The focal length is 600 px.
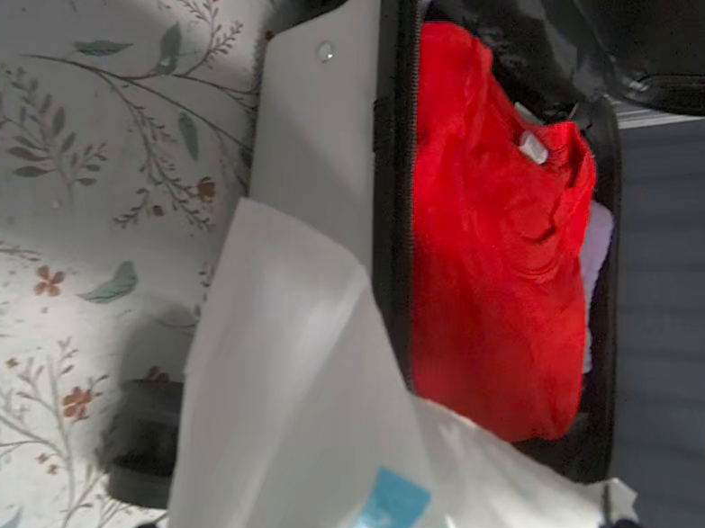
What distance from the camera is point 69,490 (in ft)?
0.876

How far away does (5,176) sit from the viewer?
242mm

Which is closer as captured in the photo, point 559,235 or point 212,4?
point 212,4

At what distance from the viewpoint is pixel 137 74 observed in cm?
28.4

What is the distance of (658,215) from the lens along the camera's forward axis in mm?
855

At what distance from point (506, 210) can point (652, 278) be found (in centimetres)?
58.2

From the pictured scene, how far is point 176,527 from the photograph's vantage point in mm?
94

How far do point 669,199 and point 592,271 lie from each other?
422 mm

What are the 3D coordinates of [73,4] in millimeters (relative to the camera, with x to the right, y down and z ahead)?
(-119, -105, 259)

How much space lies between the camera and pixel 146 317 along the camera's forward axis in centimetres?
29.2

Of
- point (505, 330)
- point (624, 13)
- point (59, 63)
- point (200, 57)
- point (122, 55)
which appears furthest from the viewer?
point (624, 13)

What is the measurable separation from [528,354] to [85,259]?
0.285m

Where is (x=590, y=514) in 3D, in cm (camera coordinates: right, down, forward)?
(6.0, 5.8, 15.5)

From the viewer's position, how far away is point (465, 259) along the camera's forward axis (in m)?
0.353

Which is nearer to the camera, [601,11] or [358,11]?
[358,11]

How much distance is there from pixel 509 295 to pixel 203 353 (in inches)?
11.90

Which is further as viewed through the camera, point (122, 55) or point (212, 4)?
point (212, 4)

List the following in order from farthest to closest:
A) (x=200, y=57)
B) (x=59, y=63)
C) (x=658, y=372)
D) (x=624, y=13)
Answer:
1. (x=658, y=372)
2. (x=624, y=13)
3. (x=200, y=57)
4. (x=59, y=63)

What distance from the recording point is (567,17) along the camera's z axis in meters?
0.439

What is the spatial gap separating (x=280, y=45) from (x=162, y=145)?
8.4cm

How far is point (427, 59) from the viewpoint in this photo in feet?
0.972

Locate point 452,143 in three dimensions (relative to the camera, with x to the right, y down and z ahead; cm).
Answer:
(5.4, -6.0, 31.5)

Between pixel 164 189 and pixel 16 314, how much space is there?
0.083m
